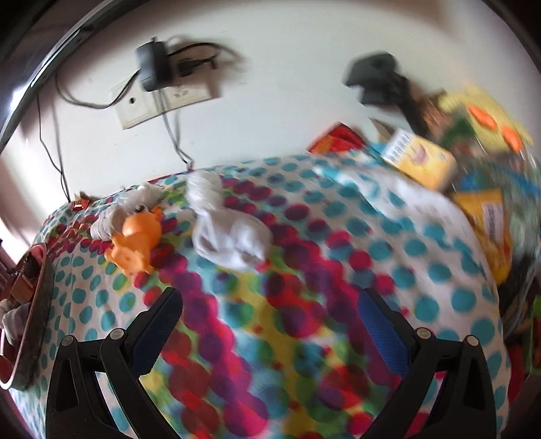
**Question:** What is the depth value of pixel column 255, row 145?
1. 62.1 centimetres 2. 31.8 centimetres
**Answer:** 2.

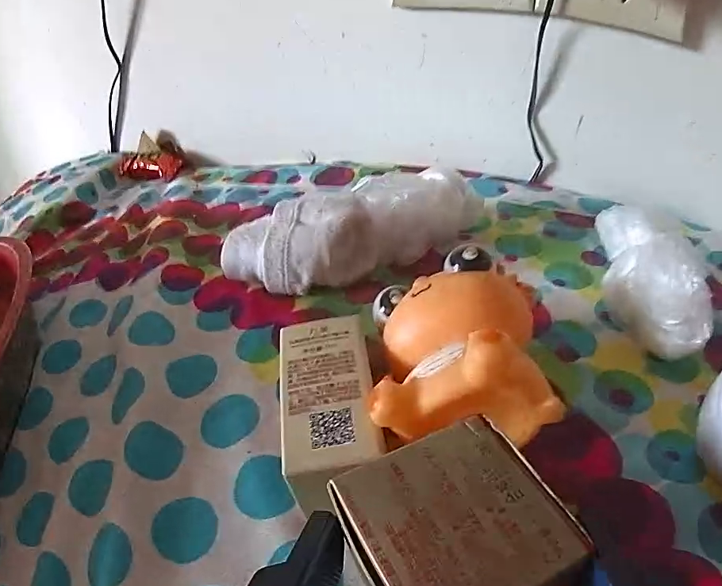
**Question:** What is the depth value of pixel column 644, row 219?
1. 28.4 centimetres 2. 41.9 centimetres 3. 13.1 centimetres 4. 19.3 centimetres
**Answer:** 4.

